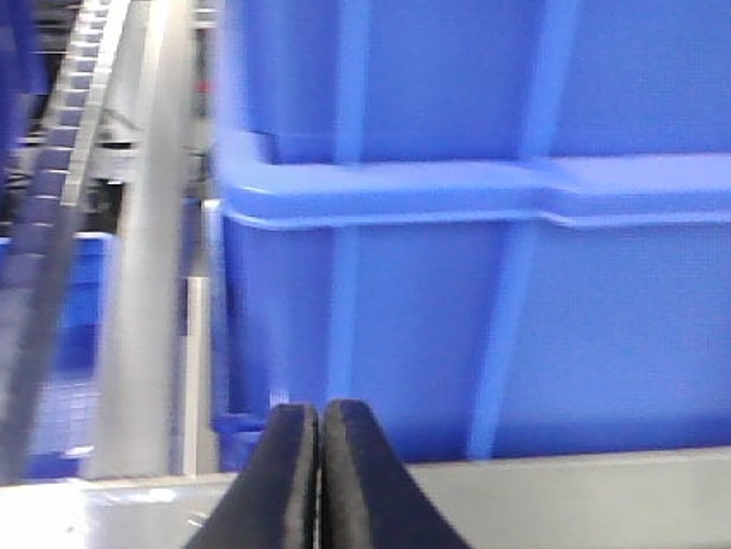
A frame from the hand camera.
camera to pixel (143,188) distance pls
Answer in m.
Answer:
0.571 m
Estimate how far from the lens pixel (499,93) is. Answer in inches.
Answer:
11.8 in
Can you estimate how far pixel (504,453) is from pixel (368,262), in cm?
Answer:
13.2 cm
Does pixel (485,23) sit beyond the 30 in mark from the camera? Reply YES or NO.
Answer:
NO
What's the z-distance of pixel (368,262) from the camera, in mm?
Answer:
322 mm
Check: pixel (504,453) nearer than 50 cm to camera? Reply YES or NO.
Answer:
YES
